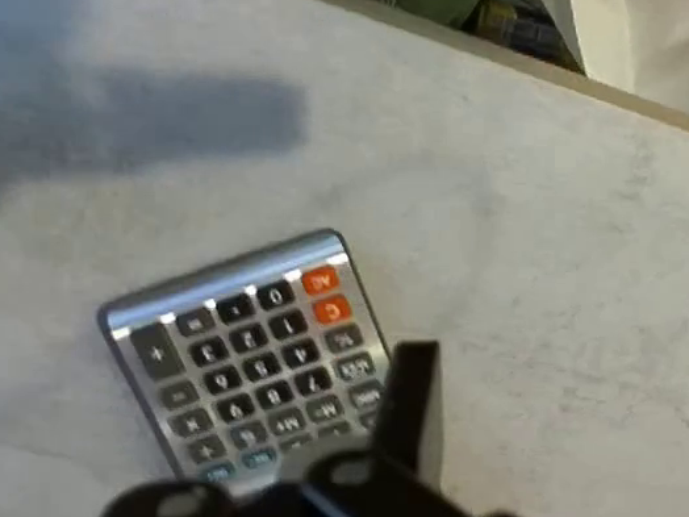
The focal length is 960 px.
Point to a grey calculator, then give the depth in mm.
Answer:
(250,353), 409 mm

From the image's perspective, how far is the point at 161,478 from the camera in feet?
1.47

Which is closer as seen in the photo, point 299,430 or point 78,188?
point 78,188

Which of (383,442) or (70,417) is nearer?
(383,442)

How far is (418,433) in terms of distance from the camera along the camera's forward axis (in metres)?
0.13

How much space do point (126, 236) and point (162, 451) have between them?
0.10m

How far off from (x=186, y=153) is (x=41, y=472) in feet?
0.52

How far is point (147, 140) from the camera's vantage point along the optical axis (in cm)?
38.8

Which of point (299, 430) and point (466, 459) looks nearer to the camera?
point (299, 430)

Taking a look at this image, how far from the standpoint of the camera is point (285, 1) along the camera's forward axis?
0.37 m

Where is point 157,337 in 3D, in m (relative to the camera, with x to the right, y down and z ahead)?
(-0.072, 0.031, 0.403)

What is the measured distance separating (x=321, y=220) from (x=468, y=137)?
0.226 feet

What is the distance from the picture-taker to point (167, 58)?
376 mm

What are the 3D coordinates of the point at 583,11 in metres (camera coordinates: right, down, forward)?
(0.233, -0.244, 0.925)

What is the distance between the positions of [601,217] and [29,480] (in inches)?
10.71

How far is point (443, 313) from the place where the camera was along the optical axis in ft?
1.38

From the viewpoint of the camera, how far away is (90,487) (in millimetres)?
449

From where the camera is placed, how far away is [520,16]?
0.85 meters
